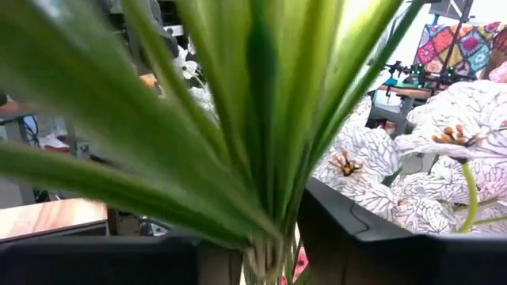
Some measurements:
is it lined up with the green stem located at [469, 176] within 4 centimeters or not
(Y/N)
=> N
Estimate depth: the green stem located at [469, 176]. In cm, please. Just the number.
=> 12
